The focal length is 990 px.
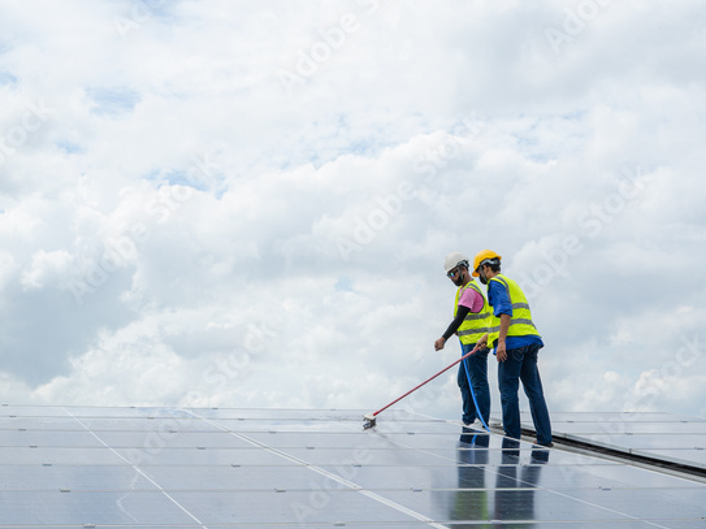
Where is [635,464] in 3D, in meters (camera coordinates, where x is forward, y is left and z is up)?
(10.54, -2.87, -2.05)

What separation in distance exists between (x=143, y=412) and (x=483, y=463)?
5.20m

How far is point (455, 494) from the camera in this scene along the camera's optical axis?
304 inches

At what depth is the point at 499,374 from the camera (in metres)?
12.5

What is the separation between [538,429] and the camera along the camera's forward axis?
11.9m

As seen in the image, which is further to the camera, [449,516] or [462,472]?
[462,472]

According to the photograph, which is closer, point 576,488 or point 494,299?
point 576,488

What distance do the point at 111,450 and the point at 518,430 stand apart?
5451mm

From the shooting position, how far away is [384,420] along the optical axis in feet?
42.9

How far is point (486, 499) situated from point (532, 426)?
19.7 feet

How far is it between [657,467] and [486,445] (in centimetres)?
172

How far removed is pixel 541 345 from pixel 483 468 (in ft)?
11.5

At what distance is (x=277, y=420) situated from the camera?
12794mm

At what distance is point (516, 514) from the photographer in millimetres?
7118

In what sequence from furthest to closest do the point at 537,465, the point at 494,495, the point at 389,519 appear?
1. the point at 537,465
2. the point at 494,495
3. the point at 389,519

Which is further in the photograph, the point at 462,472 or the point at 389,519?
the point at 462,472

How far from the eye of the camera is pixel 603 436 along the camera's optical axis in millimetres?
12549

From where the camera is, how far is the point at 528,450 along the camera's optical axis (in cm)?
1089

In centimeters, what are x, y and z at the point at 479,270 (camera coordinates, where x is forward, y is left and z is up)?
(1283, -159, -8)

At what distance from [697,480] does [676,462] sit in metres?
0.89

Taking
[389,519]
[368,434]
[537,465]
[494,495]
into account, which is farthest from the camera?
[368,434]

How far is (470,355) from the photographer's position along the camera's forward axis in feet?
42.1

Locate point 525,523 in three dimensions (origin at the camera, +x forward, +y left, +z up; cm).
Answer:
(682, -114, -172)
